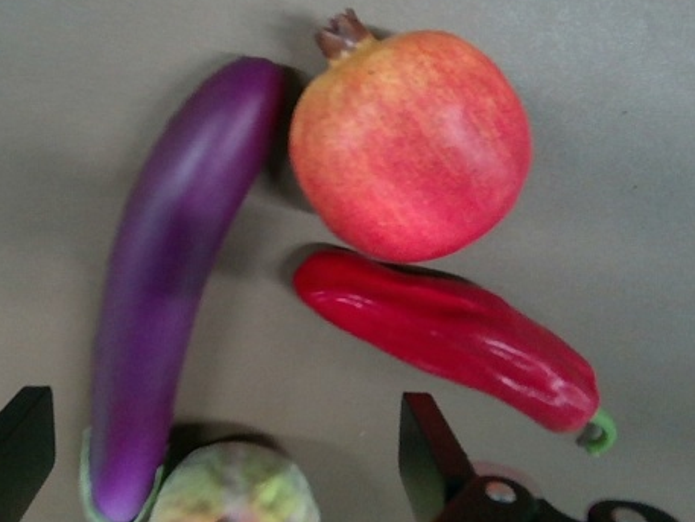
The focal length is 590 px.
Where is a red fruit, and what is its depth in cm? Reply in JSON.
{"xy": [408, 142], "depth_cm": 17.2}
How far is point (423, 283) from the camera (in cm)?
24.0
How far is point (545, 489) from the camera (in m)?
0.29
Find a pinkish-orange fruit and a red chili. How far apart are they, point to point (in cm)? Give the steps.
Pinkish-orange fruit: at (233, 507), depth ≈ 23.6 cm
Red chili: at (450, 337), depth ≈ 23.2 cm
Gap in the image plane ≈ 11.1 cm
Depth gap = 23.6 - 23.2 = 0.4 cm
Distance = sqrt(gap in the image plane^2 + depth gap^2) = sqrt(11.1^2 + 0.4^2) = 11.1 cm
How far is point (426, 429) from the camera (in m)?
0.13
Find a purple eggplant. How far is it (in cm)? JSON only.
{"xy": [172, 288], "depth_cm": 22.2}
